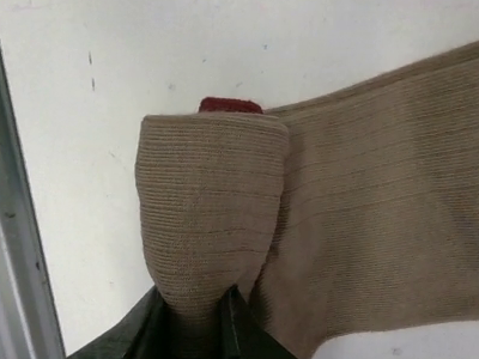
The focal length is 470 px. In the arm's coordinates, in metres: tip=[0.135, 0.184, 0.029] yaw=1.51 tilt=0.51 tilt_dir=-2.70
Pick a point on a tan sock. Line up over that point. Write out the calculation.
Tan sock: pixel (411, 198)
Where the gripper would land: (214, 263)
Gap right in the image ≈ 0.061 m
Gap up in the image ≈ 0.034 m
Image right, in the arm's axes = (cos(yaw), sin(yaw)) = (cos(1.51), sin(1.51)) = (0.061, 0.998)
Image up, in the arm's axes = (-sin(yaw), cos(yaw)) = (-0.998, 0.061)
Move = gap right × image right + gap up × image up = 0.061 × (0.061, 0.998) + 0.034 × (-0.998, 0.061) = (-0.030, 0.063) m
Goal = tip + move = (0.135, 0.184) + (-0.030, 0.063) = (0.105, 0.247) m
Distance to move = √((-0.030)² + 0.063²) = 0.070 m
Lined up before the move (within 0.02 m)? 0.070 ≥ 0.02, so no
